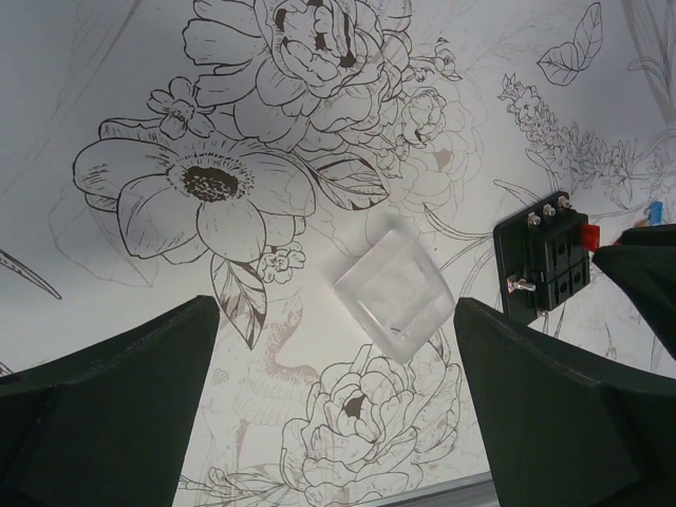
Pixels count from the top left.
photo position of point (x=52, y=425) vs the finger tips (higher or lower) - Lower
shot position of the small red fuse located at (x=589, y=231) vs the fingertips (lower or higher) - Higher
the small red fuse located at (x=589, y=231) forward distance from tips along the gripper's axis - 111 millimeters
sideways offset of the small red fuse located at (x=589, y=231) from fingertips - Right 180 millimeters
